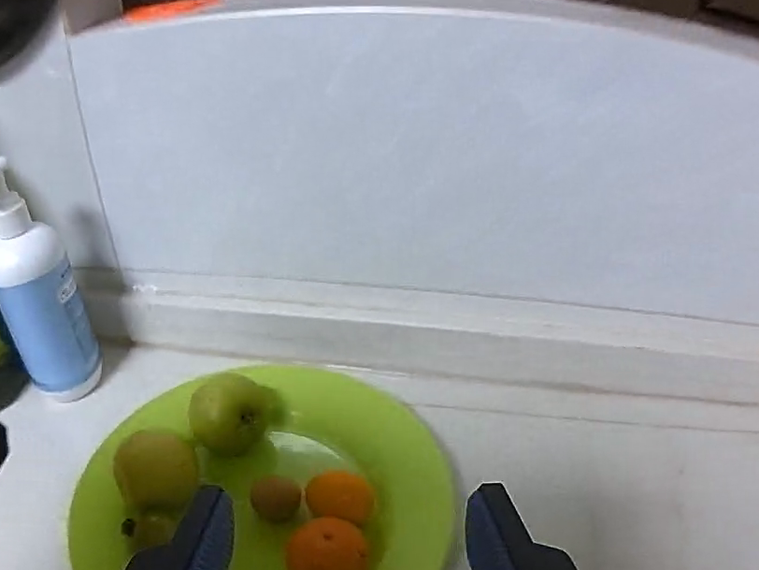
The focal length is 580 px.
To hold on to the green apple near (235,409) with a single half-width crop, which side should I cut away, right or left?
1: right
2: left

1

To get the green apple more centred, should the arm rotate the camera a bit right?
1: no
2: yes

1

